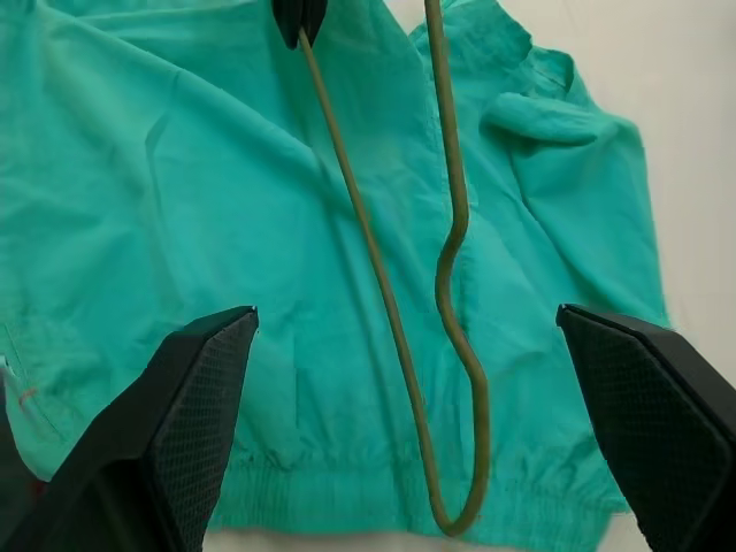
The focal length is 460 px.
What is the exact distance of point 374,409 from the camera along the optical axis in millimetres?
202

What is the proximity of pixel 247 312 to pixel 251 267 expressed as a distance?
0.382 ft

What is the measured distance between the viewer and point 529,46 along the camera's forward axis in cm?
31.8

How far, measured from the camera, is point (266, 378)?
7.56 inches

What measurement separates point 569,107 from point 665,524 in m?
0.30

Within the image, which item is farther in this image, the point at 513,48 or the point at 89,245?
the point at 513,48

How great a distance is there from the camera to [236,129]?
22.7 cm

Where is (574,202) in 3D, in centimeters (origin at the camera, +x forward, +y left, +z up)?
(29.4, -13.6, 4.8)

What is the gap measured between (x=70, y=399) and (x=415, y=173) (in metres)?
0.19

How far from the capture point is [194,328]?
8.4 cm

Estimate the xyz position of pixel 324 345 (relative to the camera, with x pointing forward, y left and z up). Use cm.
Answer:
(20.9, 1.8, -3.1)

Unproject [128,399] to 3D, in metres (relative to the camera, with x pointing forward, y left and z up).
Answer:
(0.066, 0.034, -0.018)

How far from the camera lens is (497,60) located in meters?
0.30

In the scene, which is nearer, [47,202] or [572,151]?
[47,202]

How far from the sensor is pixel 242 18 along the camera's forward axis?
23.8 cm

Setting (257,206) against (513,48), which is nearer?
(257,206)

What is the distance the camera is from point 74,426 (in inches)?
6.80

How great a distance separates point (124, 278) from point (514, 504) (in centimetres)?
20.4

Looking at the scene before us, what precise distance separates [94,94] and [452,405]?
0.737 ft

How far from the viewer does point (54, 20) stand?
21.6 cm

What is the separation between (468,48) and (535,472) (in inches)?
10.11
